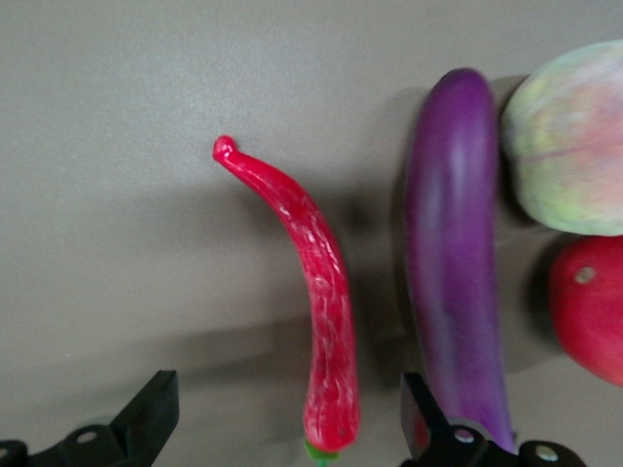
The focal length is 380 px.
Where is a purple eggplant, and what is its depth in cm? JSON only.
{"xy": [453, 160], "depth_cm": 15.1}
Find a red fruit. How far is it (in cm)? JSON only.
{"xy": [587, 271], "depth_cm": 16.5}
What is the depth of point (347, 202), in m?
0.184
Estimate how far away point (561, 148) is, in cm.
14.6
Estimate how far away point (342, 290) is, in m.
0.167
